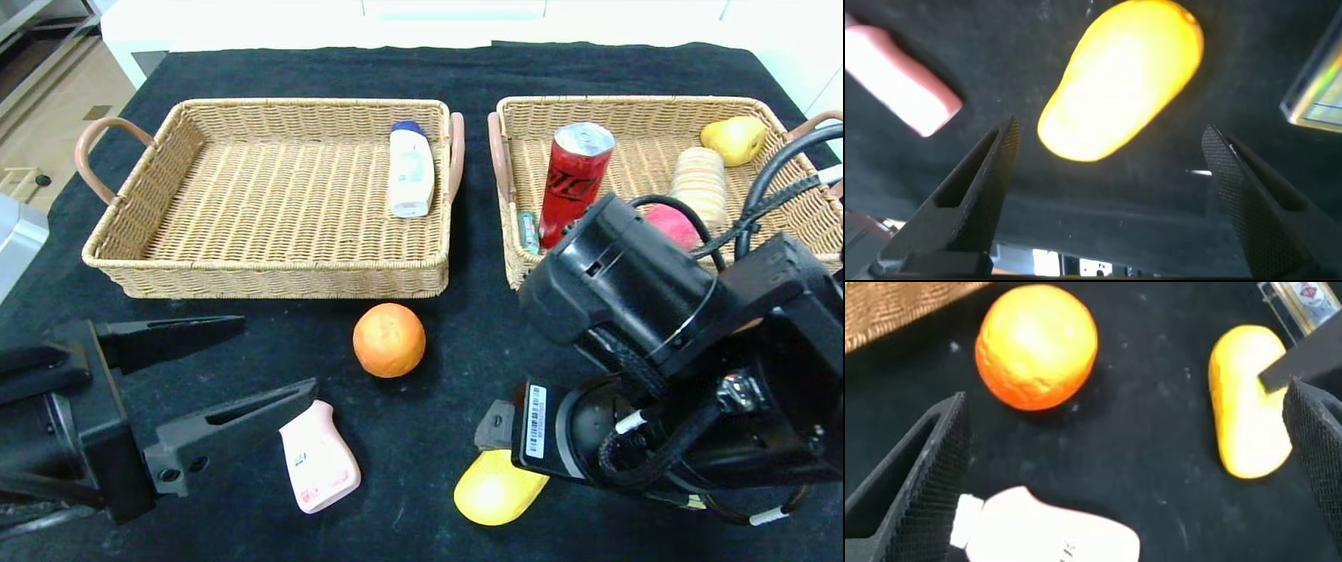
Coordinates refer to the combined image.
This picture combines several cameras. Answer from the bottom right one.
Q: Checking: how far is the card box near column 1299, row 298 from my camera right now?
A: 38.6 cm
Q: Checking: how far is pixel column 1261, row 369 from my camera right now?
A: 30.5 cm
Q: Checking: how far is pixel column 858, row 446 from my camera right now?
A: 24.5 cm
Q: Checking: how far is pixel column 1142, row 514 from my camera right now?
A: 28.7 cm
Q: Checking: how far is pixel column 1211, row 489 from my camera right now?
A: 31.0 cm
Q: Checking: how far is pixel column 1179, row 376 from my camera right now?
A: 33.4 cm
